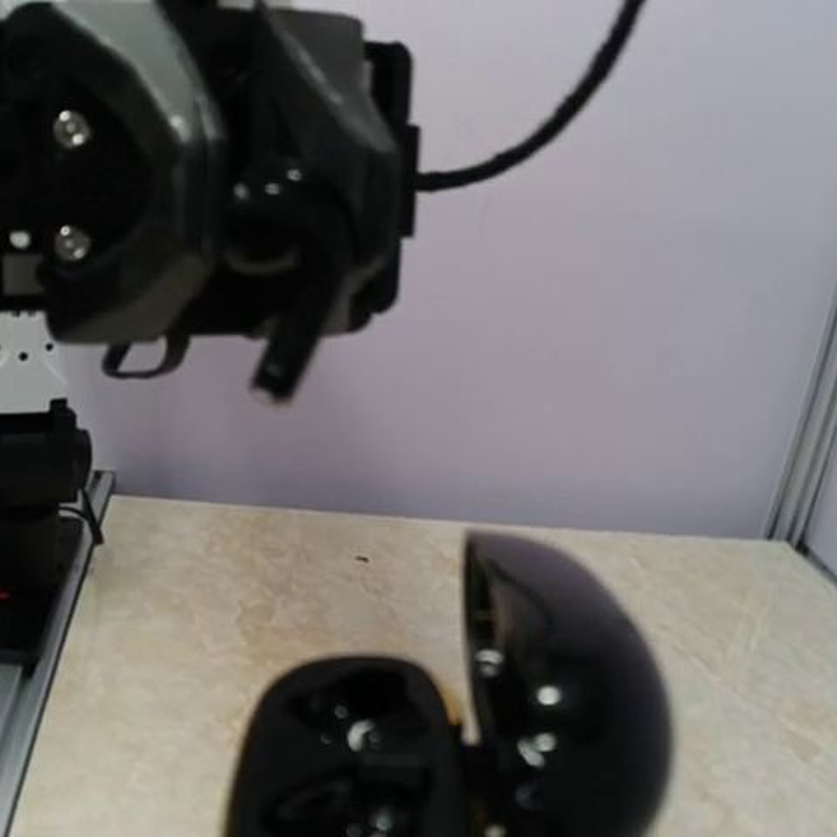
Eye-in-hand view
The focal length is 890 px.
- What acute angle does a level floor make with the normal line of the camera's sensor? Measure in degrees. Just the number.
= 18
